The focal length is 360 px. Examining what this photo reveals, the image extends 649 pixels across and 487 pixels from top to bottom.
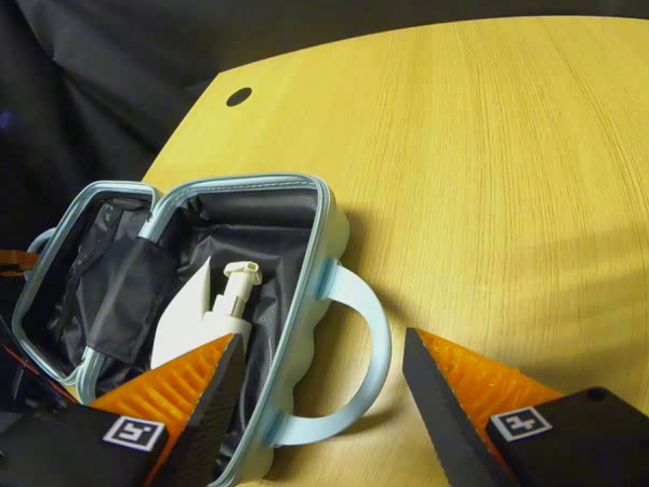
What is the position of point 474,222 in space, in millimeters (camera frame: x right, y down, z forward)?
(135, -18, 290)

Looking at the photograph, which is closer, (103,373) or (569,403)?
(569,403)

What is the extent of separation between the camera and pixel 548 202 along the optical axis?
0.26m

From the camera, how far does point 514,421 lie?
2.78 inches

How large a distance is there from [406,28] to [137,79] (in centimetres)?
70.7

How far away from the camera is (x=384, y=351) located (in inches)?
8.17

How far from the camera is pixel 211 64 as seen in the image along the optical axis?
2.196 ft

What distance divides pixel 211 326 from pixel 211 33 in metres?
0.66

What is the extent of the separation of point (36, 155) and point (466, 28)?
1092mm

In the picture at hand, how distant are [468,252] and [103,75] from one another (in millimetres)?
1023

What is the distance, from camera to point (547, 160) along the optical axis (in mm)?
279

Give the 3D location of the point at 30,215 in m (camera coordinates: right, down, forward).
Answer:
(-0.863, -0.050, 0.742)

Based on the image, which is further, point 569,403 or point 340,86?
point 340,86

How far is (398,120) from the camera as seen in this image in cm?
39.9

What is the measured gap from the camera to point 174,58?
0.66m

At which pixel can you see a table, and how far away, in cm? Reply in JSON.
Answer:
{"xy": [546, 188], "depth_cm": 26.9}

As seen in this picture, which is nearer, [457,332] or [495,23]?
[457,332]

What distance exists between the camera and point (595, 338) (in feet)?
0.63
